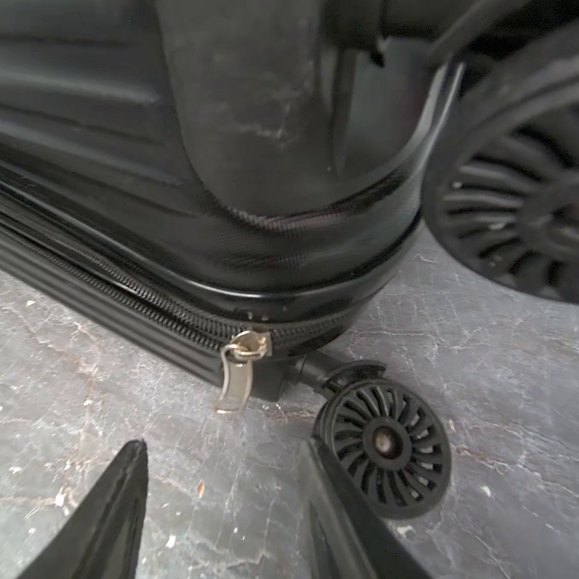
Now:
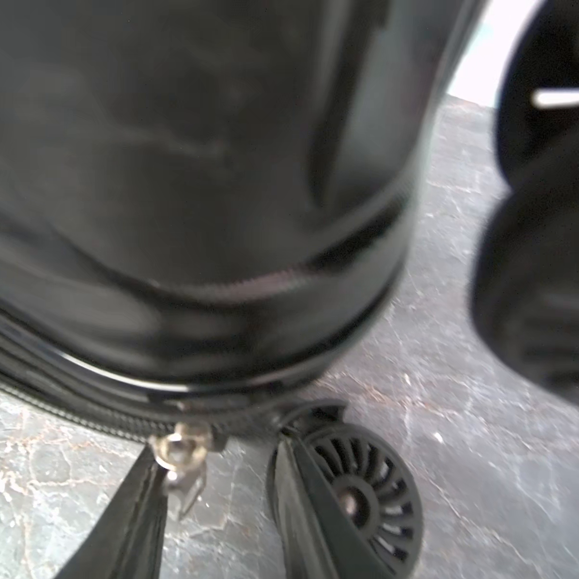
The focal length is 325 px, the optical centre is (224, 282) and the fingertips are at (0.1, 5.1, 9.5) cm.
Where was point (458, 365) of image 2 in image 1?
[510, 413]
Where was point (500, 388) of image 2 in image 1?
[559, 441]
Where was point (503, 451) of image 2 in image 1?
[564, 513]
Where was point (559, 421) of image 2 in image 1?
out of view
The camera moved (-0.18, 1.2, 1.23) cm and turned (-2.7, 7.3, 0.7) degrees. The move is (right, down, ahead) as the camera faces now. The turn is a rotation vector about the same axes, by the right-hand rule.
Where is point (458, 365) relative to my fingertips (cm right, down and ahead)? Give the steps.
Match in image 1: (510, 413)
Lens distortion: small
Corrected for the turn = (510, 413) rotated by (2.7, -7.3, -0.7) degrees = (441, 381)
Disparity in x = 441 − 458 = -17 px
Pixels from centre = 441 − 224 = 217 px
Depth = (focal length × move right − pixels from centre × move ahead) ÷ disparity = (325 × (-0.18) − 217 × 1.23) ÷ (-17) = (-58.5 − 266.91) ÷ (-17) = -325.41 ÷ (-17) = 19.1 cm
Right of the camera ≈ 13.8 cm
Down from the camera ≈ 4.6 cm
Offset = (right, down, depth) − fingertips = (13.8, 4.6, 19.1) − (0.1, 5.1, 9.5) = (13.7, -0.5, 9.6) cm
Between the fingers? no
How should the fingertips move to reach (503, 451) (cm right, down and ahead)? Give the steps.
Match in image 1: (564, 513)
Lens distortion: small
Corrected for the turn = (564, 513) rotated by (2.7, -7.3, -0.7) degrees = (481, 464)
Disparity in x = 481 − 503 = -22 px
Pixels from centre = 481 − 224 = 257 px
Depth = (focal length × move right − pixels from centre × move ahead) ÷ disparity = (325 × (-0.18) − 257 × 1.23) ÷ (-22) = (-58.5 − 316.11) ÷ (-22) = -374.61 ÷ (-22) = 17.0 cm
Right of the camera ≈ 14.7 cm
Down from the camera ≈ 8.3 cm
Offset = (right, down, depth) − fingertips = (14.7, 8.3, 17.0) − (0.1, 5.1, 9.5) = (14.6, 3.2, 7.5) cm
Between the fingers? no
